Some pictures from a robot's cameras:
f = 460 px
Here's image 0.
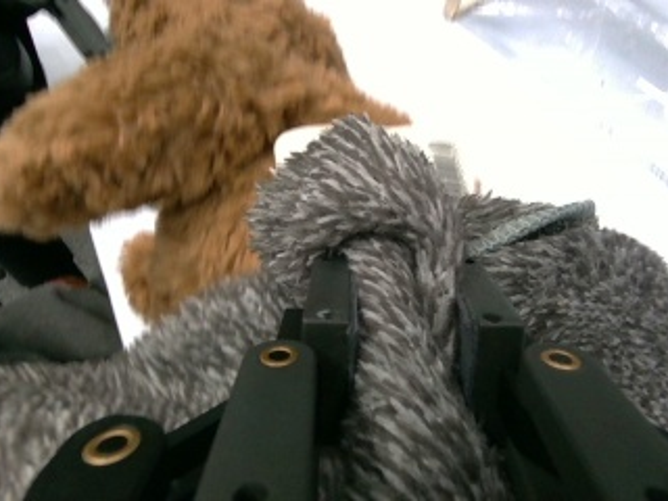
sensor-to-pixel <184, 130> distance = 16.7 cm
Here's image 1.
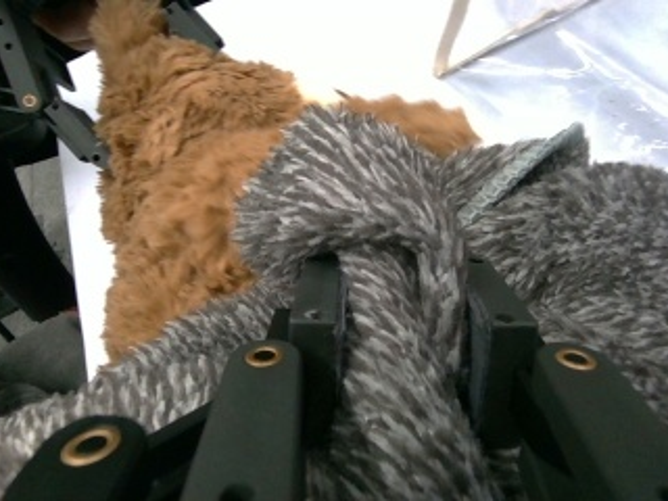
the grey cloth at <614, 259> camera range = 9.2 cm
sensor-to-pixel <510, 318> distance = 7.2 cm
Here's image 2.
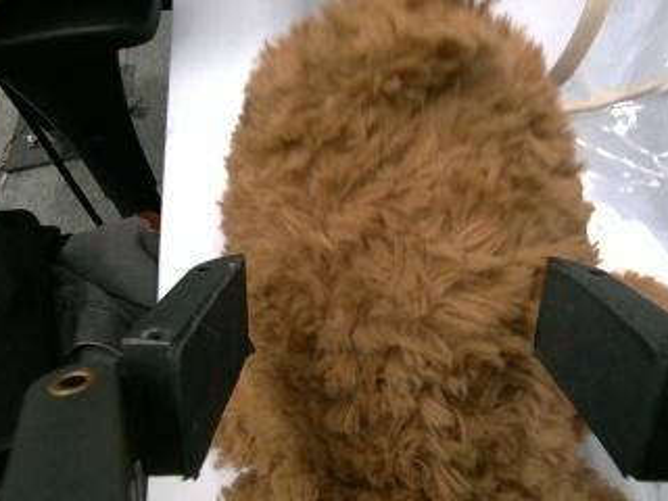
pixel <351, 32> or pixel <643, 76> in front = pixel <351, 32>
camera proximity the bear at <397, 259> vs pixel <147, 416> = pixel <147, 416>
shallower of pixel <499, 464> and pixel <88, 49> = pixel <499, 464>
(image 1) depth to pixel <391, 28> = 39.8 cm
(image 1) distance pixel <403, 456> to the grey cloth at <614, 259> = 6.2 cm
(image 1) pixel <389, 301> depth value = 8.0 cm
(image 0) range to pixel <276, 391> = 6.1 cm
